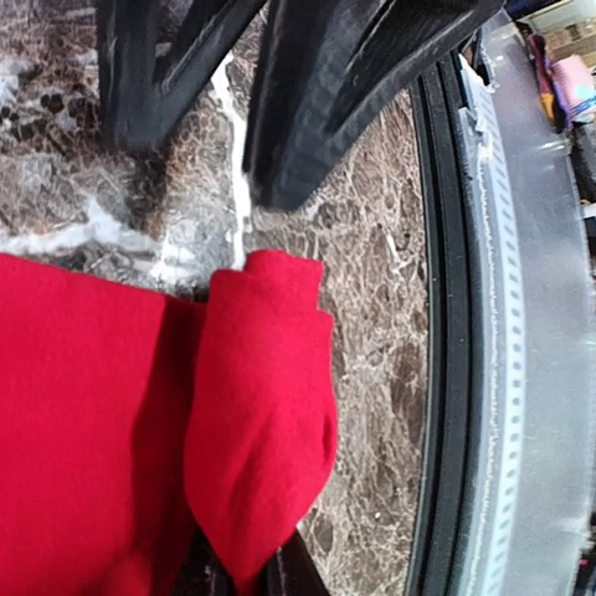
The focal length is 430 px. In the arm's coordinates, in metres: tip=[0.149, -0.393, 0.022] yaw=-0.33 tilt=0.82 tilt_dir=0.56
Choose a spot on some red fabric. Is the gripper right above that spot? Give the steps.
Red fabric: at (52, 421)
Going straight down, the gripper lands at: (221, 511)
Gap right in the image ~ -0.043 m
Gap up in the image ~ 0.027 m
Image right, in the arm's axes = (cos(yaw), sin(yaw)) = (cos(-0.33), sin(-0.33)) = (0.946, -0.324)
Image up, in the arm's axes = (-sin(yaw), cos(yaw)) = (0.324, 0.946)
Move = gap right * image right + gap up * image up = -0.043 * (0.946, -0.324) + 0.027 * (0.324, 0.946) = (-0.032, 0.039) m
New position = tip + move = (0.149, -0.393) + (-0.032, 0.039) = (0.117, -0.354) m
Distance to move = sqrt((-0.032)**2 + 0.039**2) = 0.050 m
Lined up (within 0.02 m)? 0.050 >= 0.02, so no
